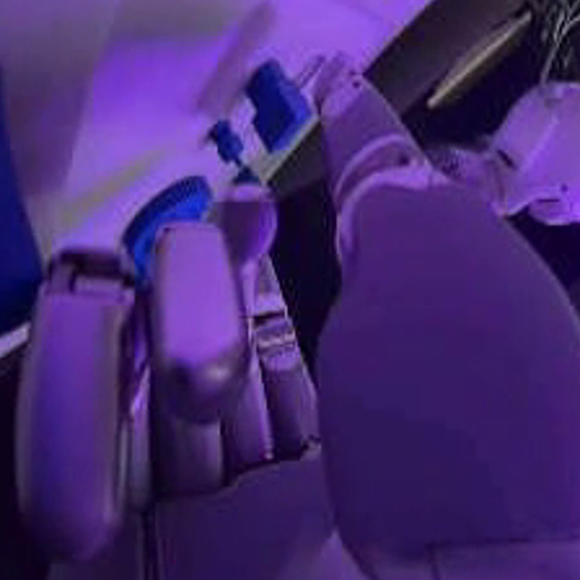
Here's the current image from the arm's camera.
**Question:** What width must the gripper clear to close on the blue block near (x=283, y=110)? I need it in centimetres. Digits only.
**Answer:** 2.1

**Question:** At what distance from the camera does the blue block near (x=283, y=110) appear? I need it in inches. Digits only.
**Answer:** 5.3

